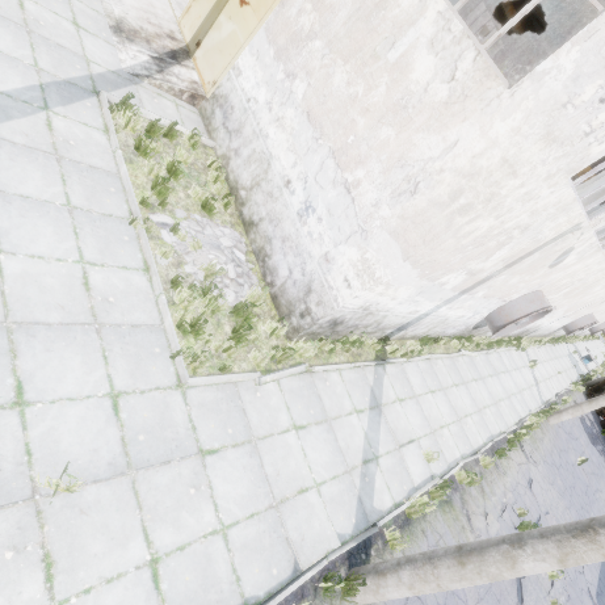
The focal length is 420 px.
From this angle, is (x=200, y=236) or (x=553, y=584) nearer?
(x=200, y=236)

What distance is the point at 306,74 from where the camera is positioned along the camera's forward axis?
8.56 m

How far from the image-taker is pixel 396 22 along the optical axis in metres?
7.32

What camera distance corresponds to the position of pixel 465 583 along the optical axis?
205 inches

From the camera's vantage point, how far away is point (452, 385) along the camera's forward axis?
13.3 meters

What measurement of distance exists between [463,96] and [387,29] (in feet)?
6.78

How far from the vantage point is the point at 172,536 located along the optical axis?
16.1ft

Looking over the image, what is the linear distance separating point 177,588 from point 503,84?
7821 mm

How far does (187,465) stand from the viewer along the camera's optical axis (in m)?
5.51

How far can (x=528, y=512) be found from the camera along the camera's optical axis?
11.5m

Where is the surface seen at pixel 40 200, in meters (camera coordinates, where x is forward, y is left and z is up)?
(6.14, 3.70, 1.43)

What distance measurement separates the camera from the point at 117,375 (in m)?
5.51

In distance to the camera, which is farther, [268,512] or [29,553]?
[268,512]

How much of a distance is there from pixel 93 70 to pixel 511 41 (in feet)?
85.8

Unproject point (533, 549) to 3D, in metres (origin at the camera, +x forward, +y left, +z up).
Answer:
(4.74, -2.73, -2.92)

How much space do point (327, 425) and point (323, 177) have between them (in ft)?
15.5

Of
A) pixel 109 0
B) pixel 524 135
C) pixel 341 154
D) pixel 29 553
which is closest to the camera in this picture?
pixel 29 553

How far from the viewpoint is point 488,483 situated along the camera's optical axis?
1150 centimetres

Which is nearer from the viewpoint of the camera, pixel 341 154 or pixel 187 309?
pixel 187 309

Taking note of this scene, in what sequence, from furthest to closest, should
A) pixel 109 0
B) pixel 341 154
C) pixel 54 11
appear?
pixel 109 0 > pixel 54 11 > pixel 341 154

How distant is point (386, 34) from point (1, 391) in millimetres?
7808

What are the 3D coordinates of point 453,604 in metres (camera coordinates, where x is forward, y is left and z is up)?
(7.75, -2.93, -5.84)

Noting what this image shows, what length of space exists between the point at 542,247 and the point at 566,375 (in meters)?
24.3
